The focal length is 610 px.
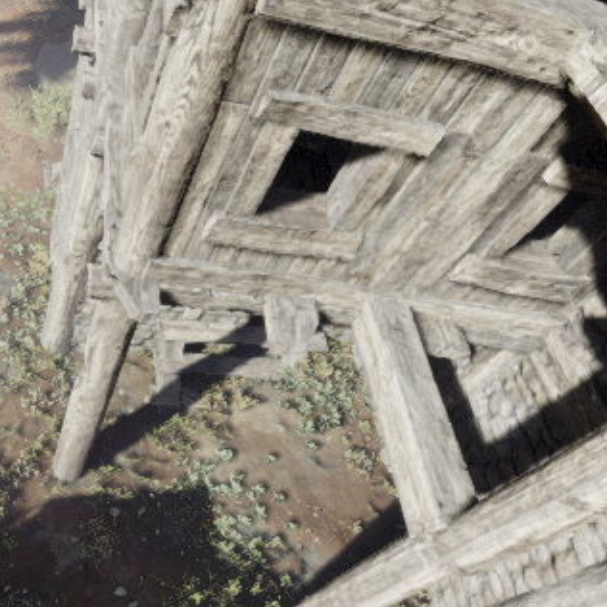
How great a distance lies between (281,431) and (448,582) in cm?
302

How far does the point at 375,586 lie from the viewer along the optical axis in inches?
217

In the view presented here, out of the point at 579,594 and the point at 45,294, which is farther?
the point at 45,294

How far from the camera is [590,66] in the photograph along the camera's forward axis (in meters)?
3.84

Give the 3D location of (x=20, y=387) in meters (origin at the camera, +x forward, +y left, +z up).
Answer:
(8.87, 4.41, -1.30)

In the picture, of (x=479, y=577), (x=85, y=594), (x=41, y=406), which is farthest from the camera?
(x=41, y=406)

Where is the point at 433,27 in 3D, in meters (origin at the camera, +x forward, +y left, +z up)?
(4.10, -0.74, 1.66)

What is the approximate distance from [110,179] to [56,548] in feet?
15.7

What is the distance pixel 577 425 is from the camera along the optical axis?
6730 millimetres

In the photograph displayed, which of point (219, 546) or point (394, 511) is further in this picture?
point (394, 511)

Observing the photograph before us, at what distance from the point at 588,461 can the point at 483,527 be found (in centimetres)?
98

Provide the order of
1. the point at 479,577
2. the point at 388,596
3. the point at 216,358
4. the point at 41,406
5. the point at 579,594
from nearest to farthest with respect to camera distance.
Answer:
the point at 388,596, the point at 579,594, the point at 479,577, the point at 41,406, the point at 216,358

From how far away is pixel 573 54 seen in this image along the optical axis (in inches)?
175

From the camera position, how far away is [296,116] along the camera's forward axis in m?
4.38

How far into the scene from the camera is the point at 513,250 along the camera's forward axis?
6386 mm

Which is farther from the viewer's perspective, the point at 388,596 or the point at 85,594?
the point at 85,594

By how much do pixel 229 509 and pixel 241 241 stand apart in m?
4.64

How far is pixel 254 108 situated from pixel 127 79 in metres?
2.11

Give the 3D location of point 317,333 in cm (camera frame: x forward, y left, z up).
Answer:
(1042, -16, -52)

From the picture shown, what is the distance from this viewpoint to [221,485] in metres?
8.52

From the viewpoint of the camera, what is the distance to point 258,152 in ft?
15.1

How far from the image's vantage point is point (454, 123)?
483 cm

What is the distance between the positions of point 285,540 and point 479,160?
558 centimetres
